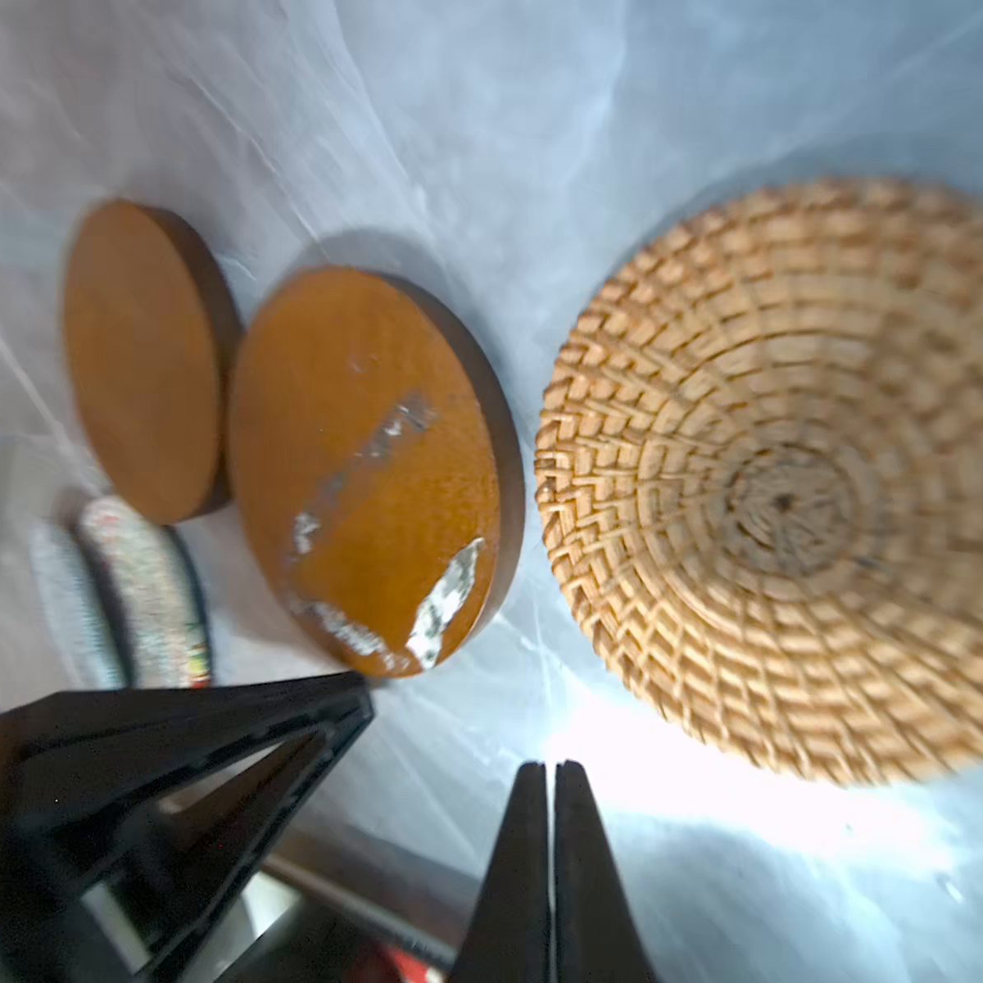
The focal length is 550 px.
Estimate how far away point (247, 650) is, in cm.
21.9
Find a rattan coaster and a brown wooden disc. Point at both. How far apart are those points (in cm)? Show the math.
Rattan coaster: pixel (849, 441), depth ~ 9.7 cm
Brown wooden disc: pixel (373, 445), depth ~ 14.8 cm
Gap across the image ~ 10.1 cm
Depth gap = 14.8 - 9.7 = 5.1 cm
Distance = sqrt(gap across the image**2 + depth gap**2) = sqrt(10.1**2 + 5.1**2) = 11.3 cm
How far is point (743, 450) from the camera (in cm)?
10.7
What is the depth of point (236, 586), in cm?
21.5
